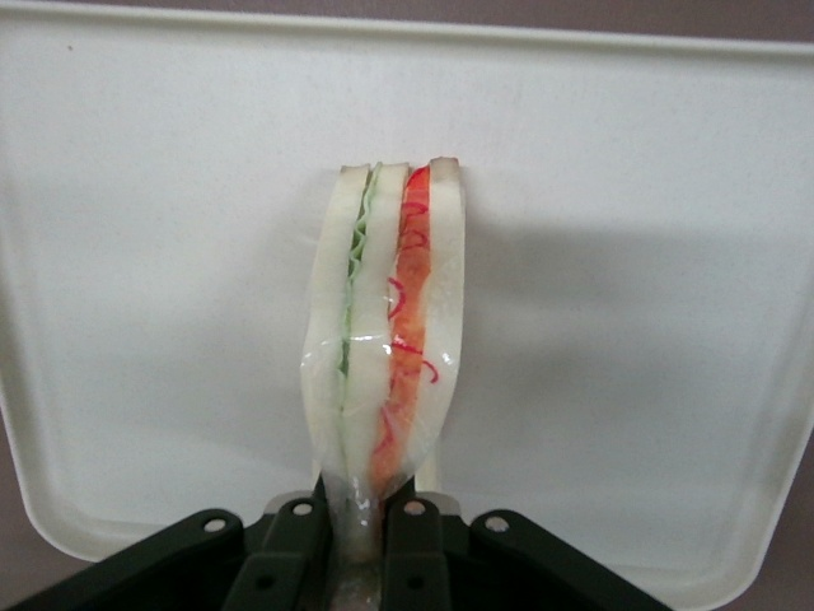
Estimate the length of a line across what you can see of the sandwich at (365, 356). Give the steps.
Physical span ≈ 4.2 cm
Edge pixels: (303, 349), (458, 367)
Apparent span = sqrt((458 - 303)^2 + (367 - 349)^2) = 156 px
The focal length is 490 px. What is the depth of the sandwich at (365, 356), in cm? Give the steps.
Depth = focal length * physical span / apparent span = 490 * 4.2 / 156 = 13.2 cm
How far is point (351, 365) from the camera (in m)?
0.13
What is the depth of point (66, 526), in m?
0.27
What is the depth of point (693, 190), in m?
0.20
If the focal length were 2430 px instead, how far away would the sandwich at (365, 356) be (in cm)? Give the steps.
Depth = focal length * physical span / apparent span = 2430 * 4.2 / 156 = 65.4 cm
